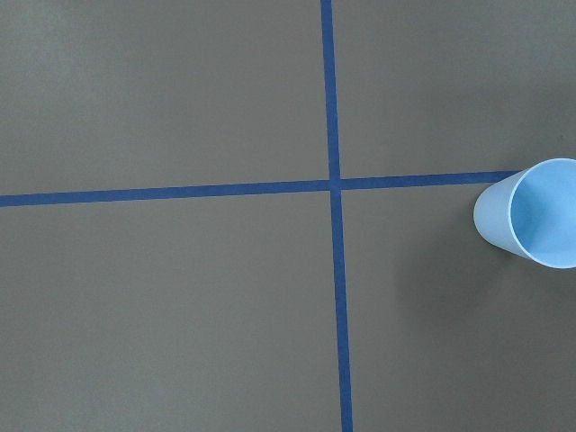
From where this photo was taken, how far away is the spot at x=130, y=327 in centimetres? Tell me briefly. About 38.0 cm.
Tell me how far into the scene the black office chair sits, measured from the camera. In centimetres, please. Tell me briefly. I can't spot any black office chair.
What depth does the camera see the cup at in centimetres? Tell me briefly. Its depth is about 36.6 cm.
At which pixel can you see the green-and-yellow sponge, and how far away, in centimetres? No green-and-yellow sponge in view, so I can't say.
If I'm looking through this camera, how far away is the spot at x=537, y=228 in centimetres? Tell me briefly. Maybe 35.9 cm.
